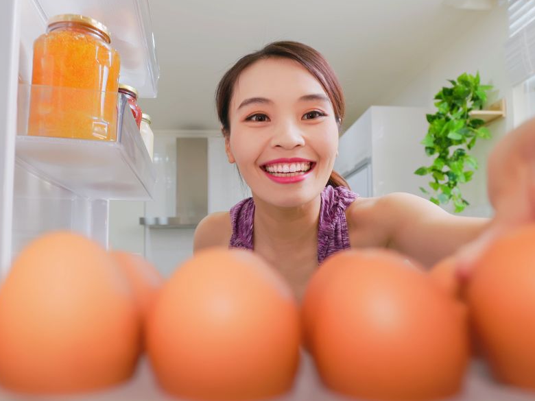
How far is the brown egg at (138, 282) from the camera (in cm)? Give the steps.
Edge pixels: (113, 250), (145, 316)
True size ≈ 3.7 cm
Size in pixels = sqrt((145 - 113)^2 + (316 - 250)^2) = 73 px
Focal length ≈ 480 px
Distance = focal length * true size / size in pixels = 480 * 3.7 / 73 = 24.3 cm
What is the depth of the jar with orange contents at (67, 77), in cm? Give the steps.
Edge pixels: (73, 15), (73, 138)
True size ≈ 17.4 cm
Size in pixels = 138 - 15 = 123 px
Distance = focal length * true size / size in pixels = 480 * 17.4 / 123 = 67.9 cm
